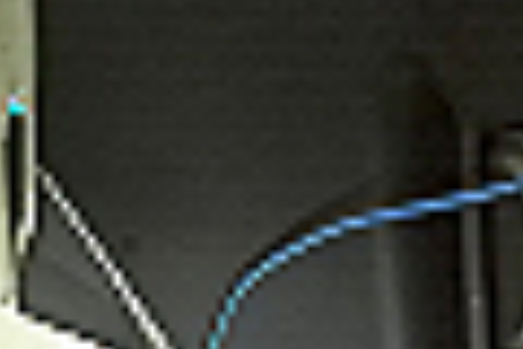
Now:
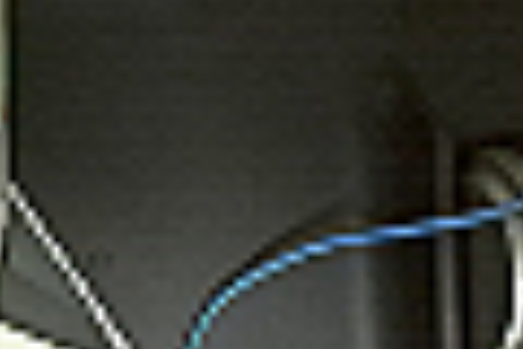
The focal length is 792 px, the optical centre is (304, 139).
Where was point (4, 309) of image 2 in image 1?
[29, 301]
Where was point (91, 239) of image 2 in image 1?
[122, 227]
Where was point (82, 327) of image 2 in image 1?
[115, 315]
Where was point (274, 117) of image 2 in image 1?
[298, 105]
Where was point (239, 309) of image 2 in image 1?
[265, 291]
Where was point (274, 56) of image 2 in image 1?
[297, 45]
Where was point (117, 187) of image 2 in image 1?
[145, 174]
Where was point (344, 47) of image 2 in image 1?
[365, 36]
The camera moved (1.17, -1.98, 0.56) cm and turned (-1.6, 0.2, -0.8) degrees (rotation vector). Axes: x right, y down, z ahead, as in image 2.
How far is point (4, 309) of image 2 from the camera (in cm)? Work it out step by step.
In image 1: (29, 301)
Lens distortion: small
Without the rotation = (29, 301) rotated by (1.6, -0.2, 0.8) degrees = (25, 274)
Shift in y = 274 − 309 = -35 px
Pixels from centre = 274 − 139 = 135 px
Depth = (focal length × move down − pixels from centre × move ahead) ÷ shift = (792 × (-1.98) − 135 × 0.56) ÷ (-35) = (-1568.16 − 75.6) ÷ (-35) = -1643.76 ÷ (-35) = 47.0 cm
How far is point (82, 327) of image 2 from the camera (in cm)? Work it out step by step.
In image 1: (115, 315)
Lens distortion: small
Without the rotation = (115, 315) rotated by (1.6, -0.2, 0.8) degrees = (111, 289)
Shift in y = 289 − 327 = -38 px
Pixels from centre = 289 − 139 = 150 px
Depth = (focal length × move down − pixels from centre × move ahead) ÷ shift = (792 × (-1.98) − 150 × 0.56) ÷ (-38) = (-1568.16 − 84) ÷ (-38) = -1652.16 ÷ (-38) = 43.5 cm
